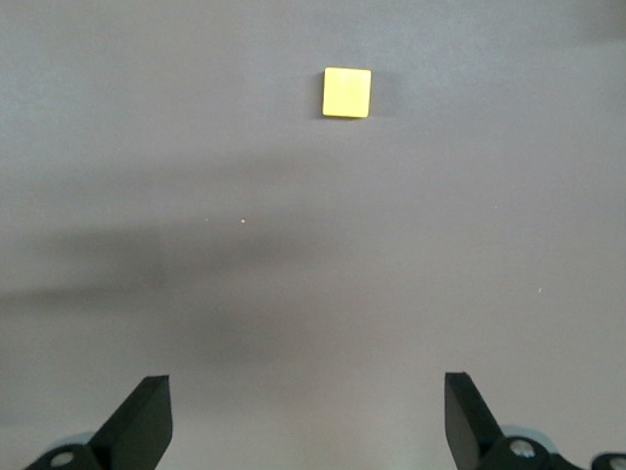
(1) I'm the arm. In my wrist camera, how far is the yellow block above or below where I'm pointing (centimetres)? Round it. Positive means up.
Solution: 16
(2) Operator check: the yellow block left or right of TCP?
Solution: right
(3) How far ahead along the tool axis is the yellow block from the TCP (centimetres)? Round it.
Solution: 36
